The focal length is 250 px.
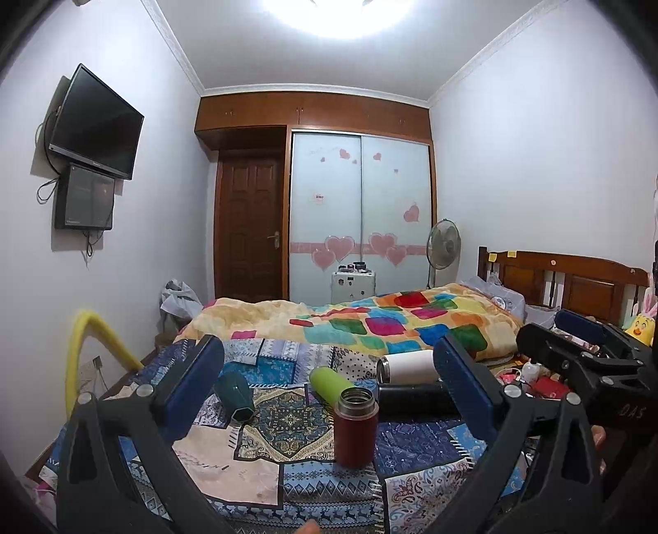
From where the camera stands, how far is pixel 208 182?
2.745 m

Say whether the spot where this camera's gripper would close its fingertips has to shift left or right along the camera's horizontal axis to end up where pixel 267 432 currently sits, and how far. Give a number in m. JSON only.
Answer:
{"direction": "left", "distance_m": 0.108}

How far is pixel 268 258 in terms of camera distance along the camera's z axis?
9.626 feet

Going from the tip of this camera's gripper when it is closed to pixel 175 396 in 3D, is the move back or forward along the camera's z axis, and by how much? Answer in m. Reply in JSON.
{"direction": "back", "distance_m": 0.065}

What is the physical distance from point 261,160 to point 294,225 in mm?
1135

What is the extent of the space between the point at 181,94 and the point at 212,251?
1.860 m

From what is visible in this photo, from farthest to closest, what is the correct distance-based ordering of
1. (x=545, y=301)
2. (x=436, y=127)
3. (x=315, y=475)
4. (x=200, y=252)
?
(x=200, y=252), (x=436, y=127), (x=545, y=301), (x=315, y=475)

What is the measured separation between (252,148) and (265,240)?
1.178 m

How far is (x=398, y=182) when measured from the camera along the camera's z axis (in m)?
2.426

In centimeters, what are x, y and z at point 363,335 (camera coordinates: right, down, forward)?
(12.6, 26.8, 92.4)

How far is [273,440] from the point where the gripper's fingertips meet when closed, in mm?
349

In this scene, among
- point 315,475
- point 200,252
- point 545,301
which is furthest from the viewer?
point 200,252

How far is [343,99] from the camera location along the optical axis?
2.261 m

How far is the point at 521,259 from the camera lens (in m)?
1.294

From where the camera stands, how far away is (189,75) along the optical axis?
1623 mm

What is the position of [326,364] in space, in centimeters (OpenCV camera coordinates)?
(-1.0, 31.0, 74.3)

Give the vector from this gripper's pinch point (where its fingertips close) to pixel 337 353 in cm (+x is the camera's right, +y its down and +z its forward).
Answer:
(2.4, 24.9, 64.4)

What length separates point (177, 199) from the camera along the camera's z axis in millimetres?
1946

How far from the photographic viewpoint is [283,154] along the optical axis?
92.50 inches

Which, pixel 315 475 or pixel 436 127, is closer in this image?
pixel 315 475

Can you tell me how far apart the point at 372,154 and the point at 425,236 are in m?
1.003

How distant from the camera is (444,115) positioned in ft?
6.785

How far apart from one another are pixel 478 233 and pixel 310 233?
151.3cm

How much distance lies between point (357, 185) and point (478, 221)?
119.3 centimetres

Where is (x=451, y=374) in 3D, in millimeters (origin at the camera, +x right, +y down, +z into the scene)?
(51, 46, 89)

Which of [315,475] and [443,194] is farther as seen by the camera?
[443,194]
